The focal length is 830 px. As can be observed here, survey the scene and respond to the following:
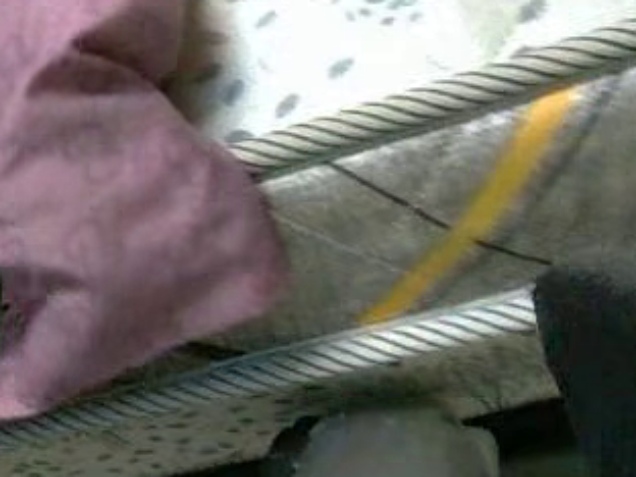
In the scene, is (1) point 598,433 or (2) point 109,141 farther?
(2) point 109,141

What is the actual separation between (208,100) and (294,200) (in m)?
0.038

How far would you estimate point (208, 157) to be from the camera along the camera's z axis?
0.714ft

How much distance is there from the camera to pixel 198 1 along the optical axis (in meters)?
0.246

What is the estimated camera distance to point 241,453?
34.0 centimetres

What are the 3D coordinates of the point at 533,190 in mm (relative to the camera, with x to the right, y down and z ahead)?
(55, -12, 223)

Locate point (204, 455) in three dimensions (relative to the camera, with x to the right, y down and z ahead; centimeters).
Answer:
(-4.6, 8.8, 33.3)

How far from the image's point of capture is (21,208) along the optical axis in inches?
8.67

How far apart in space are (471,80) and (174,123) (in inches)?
3.00

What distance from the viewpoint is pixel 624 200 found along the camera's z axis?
0.227 m

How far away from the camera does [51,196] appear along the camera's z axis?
21.7cm

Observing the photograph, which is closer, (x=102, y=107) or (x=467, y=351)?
(x=102, y=107)

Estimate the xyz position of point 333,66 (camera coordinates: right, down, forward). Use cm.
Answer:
(0.4, -4.6, 22.5)

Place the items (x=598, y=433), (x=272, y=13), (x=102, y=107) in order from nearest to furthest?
(x=598, y=433), (x=102, y=107), (x=272, y=13)

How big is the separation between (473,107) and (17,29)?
12.5cm

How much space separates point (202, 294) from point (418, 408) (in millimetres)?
110

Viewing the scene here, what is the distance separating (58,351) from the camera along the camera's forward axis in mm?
213

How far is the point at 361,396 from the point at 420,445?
0.086 ft

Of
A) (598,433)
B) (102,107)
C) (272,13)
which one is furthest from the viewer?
(272,13)

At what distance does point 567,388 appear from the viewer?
0.331 ft

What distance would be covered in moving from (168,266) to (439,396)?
129 millimetres

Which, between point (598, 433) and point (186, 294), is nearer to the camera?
point (598, 433)

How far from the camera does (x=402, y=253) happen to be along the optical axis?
9.21 inches
